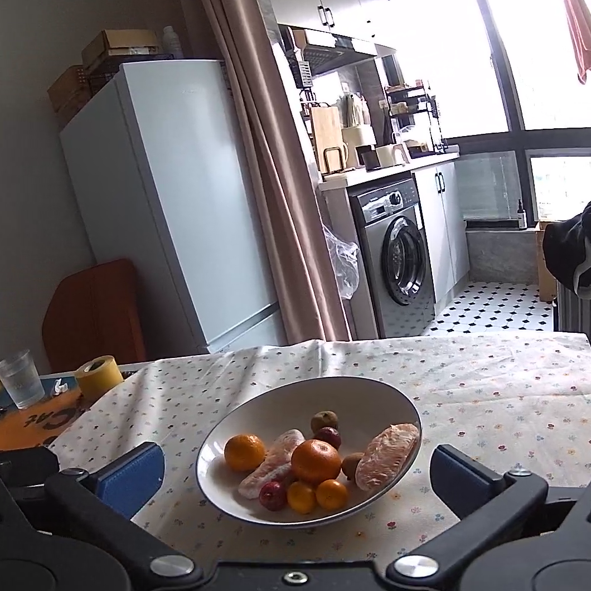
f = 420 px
Does the orange located at (315, 460) measure less than 53 millimetres from side to side? Reply YES or NO.
YES
